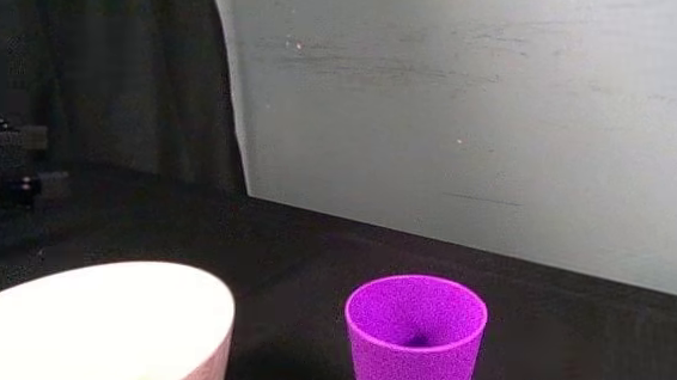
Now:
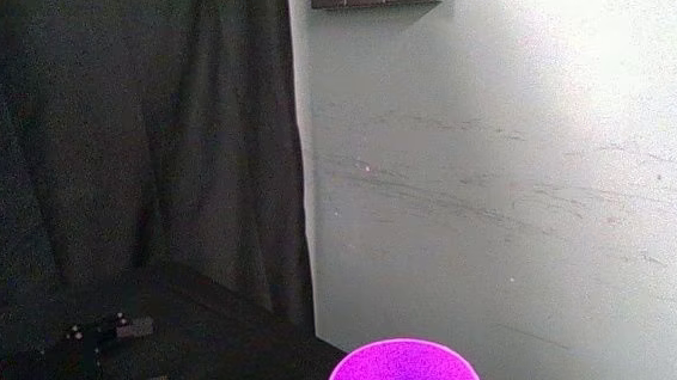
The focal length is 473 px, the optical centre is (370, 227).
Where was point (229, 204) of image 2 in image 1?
[144, 96]
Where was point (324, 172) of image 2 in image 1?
[251, 60]
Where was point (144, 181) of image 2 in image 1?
[36, 59]
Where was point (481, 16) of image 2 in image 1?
out of view
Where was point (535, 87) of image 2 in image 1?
out of view
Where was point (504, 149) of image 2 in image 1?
out of view
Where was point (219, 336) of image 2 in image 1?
[140, 202]
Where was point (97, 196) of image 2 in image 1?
out of view
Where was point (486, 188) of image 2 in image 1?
[426, 42]
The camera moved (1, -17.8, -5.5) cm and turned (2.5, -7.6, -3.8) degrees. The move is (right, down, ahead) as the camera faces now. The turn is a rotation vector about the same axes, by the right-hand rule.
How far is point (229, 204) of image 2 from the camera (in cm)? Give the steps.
Match in image 1: (144, 96)
Lens distortion: small
Without the rotation = (144, 96) rotated by (-2.5, 7.6, 3.8) degrees = (227, 112)
Shift in y = 112 − 204 = -92 px
Pixels from centre = 112 − 227 = -115 px
Depth = (focal length × move down − pixels from centre × move ahead) / shift = (473 × (-17.8) − (-115) × (-5.5)) / (-92) = (-8419.4 − 632.5) / (-92) = -9051.9 / (-92) = 98.4 cm
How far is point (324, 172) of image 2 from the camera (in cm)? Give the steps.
Match in image 1: (251, 60)
Lens distortion: small
Without the rotation = (251, 60) rotated by (-2.5, 7.6, 3.8) degrees = (327, 81)
Shift in y = 81 − 172 = -91 px
Pixels from centre = 81 − 227 = -146 px
Depth = (focal length × move down − pixels from centre × move ahead) / shift = (473 × (-17.8) − (-146) × (-5.5)) / (-91) = (-8419.4 − 803) / (-91) = -9222.4 / (-91) = 101.3 cm
